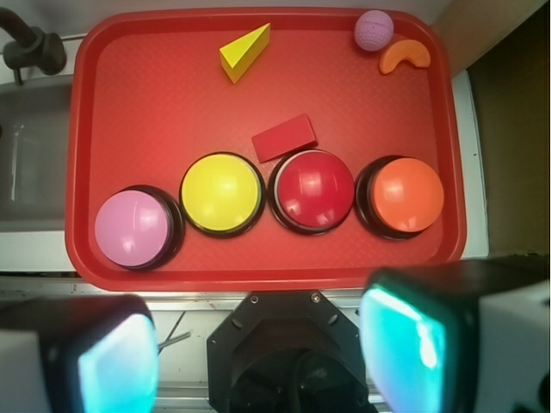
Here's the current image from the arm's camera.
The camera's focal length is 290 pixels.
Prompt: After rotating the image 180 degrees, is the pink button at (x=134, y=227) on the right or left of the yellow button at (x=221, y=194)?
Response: Right

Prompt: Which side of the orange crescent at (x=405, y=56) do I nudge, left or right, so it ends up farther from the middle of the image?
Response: Left

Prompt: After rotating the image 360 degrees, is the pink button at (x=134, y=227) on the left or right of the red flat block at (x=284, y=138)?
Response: Left

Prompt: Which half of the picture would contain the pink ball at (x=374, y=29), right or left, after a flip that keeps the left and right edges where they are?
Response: Right

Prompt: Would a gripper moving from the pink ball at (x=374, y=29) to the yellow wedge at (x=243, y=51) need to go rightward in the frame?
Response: No

